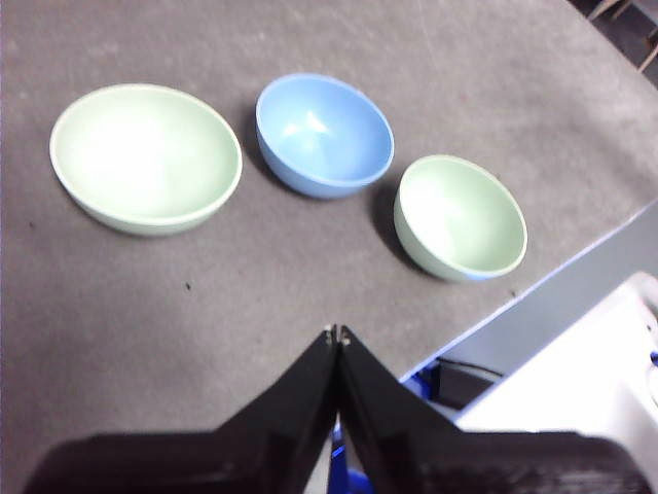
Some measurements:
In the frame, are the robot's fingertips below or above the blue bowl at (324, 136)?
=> Below
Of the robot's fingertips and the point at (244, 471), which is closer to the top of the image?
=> The robot's fingertips
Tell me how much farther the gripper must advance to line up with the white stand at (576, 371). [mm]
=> 295 mm
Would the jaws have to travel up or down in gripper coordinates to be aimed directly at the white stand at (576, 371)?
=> Down
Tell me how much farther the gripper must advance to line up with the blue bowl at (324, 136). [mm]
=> 396 mm
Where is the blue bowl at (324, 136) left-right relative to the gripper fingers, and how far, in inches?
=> Left by 0.5 in
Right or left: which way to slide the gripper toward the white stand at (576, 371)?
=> Right
